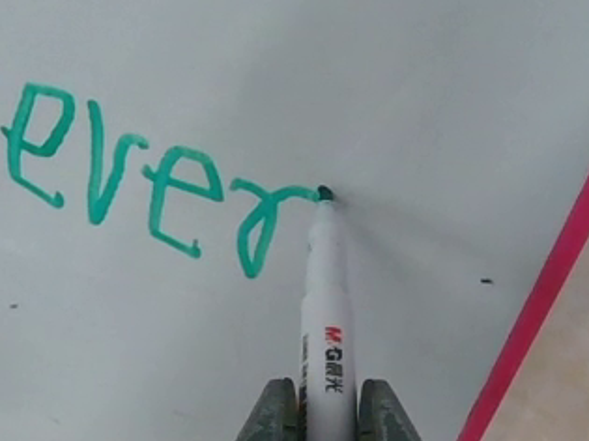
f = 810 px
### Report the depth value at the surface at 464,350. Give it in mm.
Approximately 202 millimeters.

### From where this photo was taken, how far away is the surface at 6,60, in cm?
Approximately 19.0 centimeters.

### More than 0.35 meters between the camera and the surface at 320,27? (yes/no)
No.

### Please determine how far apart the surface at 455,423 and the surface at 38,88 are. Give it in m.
Approximately 0.137 meters.

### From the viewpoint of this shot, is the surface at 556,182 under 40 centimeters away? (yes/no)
Yes.

